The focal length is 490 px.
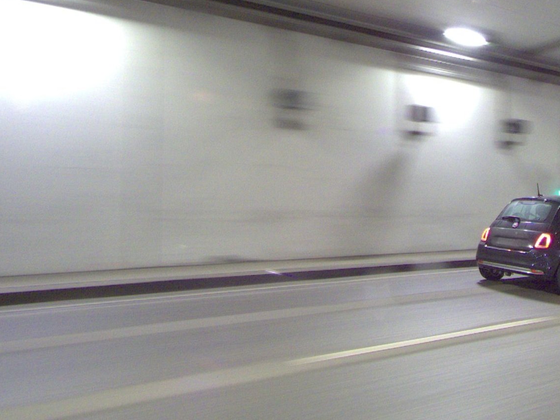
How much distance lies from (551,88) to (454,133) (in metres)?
3.90

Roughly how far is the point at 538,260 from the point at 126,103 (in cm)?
691

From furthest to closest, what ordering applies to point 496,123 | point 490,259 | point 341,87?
1. point 496,123
2. point 341,87
3. point 490,259

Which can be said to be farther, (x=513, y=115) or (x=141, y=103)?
(x=513, y=115)

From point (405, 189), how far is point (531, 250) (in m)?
4.16

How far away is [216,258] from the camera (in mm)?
8444

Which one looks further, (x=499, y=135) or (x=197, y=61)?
(x=499, y=135)

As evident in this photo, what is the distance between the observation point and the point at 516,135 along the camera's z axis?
1149cm

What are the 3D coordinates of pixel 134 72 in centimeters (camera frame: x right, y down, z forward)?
(-236, -218, 834)

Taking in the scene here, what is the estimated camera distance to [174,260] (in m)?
8.39

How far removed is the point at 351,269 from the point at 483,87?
6.50 m

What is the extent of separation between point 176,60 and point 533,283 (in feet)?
22.1

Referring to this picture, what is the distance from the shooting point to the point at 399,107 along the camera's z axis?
10.5 metres

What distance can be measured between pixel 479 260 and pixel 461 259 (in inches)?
10.4

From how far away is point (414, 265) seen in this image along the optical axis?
853 cm

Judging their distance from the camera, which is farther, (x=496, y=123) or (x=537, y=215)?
(x=496, y=123)

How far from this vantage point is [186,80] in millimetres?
8650

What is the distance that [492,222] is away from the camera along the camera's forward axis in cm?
683

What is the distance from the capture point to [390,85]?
10373 millimetres

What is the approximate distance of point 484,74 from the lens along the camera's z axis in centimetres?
1158

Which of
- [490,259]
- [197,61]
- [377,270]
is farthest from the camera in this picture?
[197,61]

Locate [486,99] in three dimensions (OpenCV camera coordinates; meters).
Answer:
(5.20, -2.67, 11.61)

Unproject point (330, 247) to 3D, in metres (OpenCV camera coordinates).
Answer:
(1.03, 0.73, 9.76)
